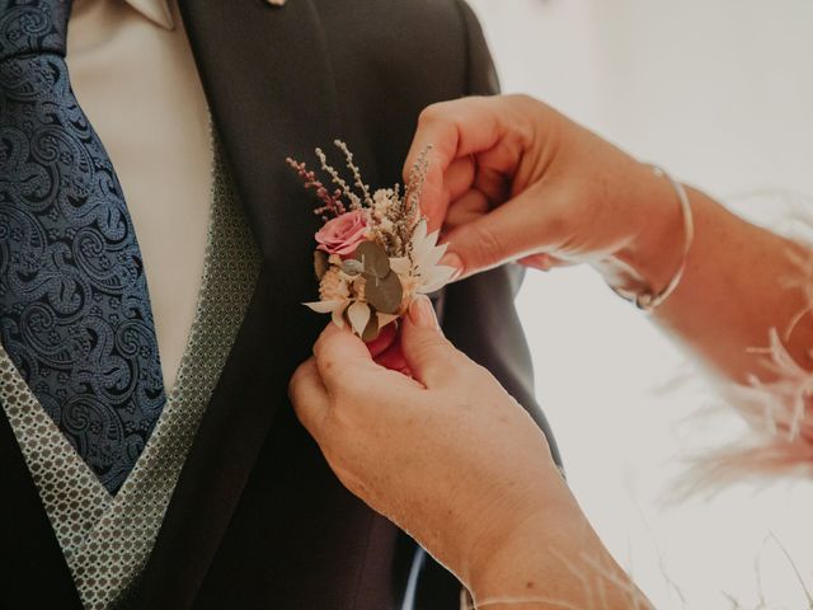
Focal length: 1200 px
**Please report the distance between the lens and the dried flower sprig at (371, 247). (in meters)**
Around 0.503 m.

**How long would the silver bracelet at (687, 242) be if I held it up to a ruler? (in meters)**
Roughly 0.067 m at its longest.

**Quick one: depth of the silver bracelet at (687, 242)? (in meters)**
0.597 m, roughly.

